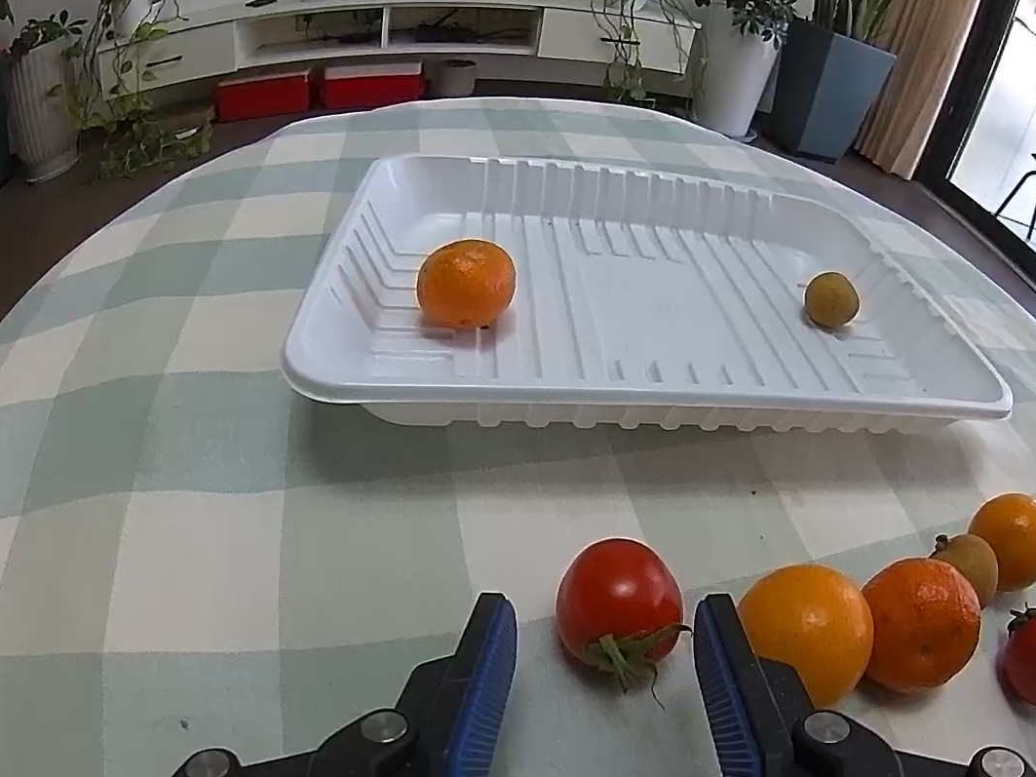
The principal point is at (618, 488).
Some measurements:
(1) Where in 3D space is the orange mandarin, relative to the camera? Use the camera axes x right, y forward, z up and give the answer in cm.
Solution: (-5.1, 21.9, 6.7)
